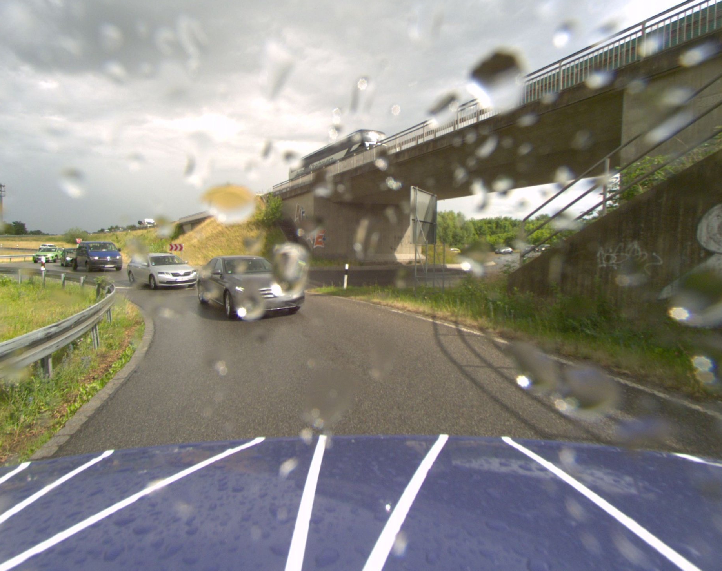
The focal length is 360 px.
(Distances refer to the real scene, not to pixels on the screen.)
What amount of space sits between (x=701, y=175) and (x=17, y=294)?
64.4 feet

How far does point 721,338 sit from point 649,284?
1.19 metres

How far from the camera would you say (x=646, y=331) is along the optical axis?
6.11 metres

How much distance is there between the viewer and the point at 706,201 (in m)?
5.66

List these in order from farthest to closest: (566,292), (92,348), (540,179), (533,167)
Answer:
(540,179)
(533,167)
(566,292)
(92,348)

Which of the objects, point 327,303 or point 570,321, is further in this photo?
point 327,303

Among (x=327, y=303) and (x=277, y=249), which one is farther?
(x=277, y=249)

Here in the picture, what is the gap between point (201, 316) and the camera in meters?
10.6

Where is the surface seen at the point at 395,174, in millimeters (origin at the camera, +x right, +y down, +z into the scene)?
(1829, -6454, 20477)

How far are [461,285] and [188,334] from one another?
8838 millimetres

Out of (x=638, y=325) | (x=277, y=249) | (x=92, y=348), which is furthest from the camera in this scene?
(x=277, y=249)

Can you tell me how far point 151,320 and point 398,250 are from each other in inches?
1036

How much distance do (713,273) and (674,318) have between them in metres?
0.84

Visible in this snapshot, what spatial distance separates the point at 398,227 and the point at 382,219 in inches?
77.0

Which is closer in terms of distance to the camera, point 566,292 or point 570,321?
point 570,321

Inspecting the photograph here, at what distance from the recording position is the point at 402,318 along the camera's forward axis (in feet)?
28.5

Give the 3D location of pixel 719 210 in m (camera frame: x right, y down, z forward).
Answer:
(4.95, -1.07, 5.50)

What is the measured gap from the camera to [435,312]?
932 centimetres

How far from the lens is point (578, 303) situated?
7.55 meters

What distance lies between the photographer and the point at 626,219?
6677 millimetres

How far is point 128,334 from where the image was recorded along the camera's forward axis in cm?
728

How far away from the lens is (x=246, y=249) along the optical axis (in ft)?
89.7

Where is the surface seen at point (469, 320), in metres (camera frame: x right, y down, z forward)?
(2.29, 0.72, 8.19)
